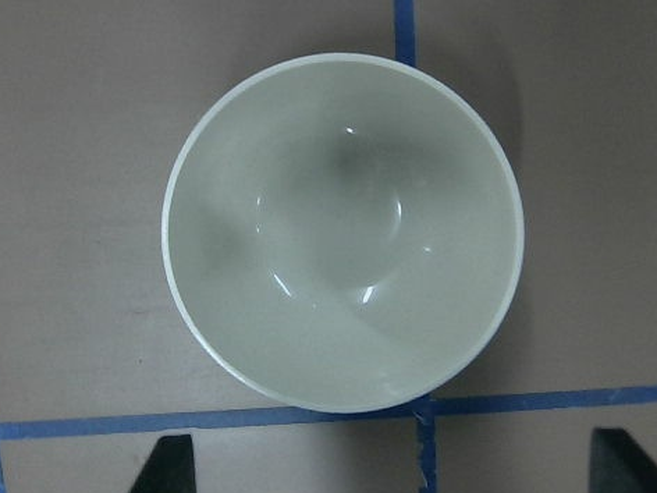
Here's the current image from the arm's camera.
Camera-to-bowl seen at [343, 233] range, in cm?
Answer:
Its depth is about 33.9 centimeters.
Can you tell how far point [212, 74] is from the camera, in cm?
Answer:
32.1 centimeters, roughly.
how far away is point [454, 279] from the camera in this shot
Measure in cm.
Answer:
Roughly 31.1 centimeters.
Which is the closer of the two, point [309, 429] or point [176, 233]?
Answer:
Looks like point [176, 233].
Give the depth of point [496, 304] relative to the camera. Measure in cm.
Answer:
Looks like 28.0 centimeters.
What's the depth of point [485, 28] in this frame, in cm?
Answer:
Looks like 31.6 centimeters.
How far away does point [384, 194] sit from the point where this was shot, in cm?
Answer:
About 33.4 centimeters.
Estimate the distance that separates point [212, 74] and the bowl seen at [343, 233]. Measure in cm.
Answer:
Around 10.5 centimeters, point to point.
